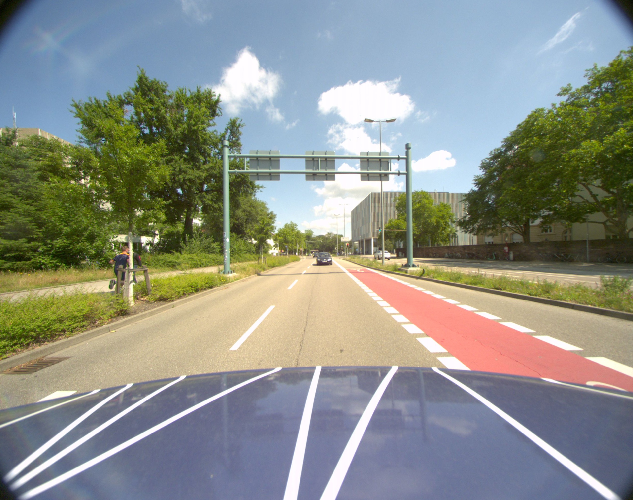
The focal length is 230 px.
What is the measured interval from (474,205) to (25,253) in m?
40.3

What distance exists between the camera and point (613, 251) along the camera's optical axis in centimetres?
2038

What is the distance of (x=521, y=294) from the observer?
21.7 ft

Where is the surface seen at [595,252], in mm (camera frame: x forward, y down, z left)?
(21498, 257, -26879)

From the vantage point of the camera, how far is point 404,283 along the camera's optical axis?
1038cm

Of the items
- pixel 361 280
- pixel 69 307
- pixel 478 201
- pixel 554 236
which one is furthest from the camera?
pixel 554 236

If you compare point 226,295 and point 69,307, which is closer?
point 69,307

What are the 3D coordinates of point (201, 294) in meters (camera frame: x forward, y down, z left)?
(8.76, 1.72, 4.48)

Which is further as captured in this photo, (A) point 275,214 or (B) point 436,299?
(A) point 275,214

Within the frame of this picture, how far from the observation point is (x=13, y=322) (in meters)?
3.88

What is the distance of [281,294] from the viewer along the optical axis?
9.03m

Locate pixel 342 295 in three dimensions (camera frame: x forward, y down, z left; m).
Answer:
(8.39, 1.70, -0.94)

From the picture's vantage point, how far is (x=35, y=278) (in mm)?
10229

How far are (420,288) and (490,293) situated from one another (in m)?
2.40

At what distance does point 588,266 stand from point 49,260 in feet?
122

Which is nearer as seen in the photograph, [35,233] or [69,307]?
[69,307]

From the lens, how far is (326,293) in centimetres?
896

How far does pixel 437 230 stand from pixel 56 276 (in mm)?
57758

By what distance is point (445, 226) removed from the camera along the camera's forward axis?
49690mm

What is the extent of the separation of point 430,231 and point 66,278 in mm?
59140

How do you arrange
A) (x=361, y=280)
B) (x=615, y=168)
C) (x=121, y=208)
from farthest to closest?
(x=615, y=168) → (x=361, y=280) → (x=121, y=208)

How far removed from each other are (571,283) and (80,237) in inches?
1025

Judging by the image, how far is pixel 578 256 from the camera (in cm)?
2271
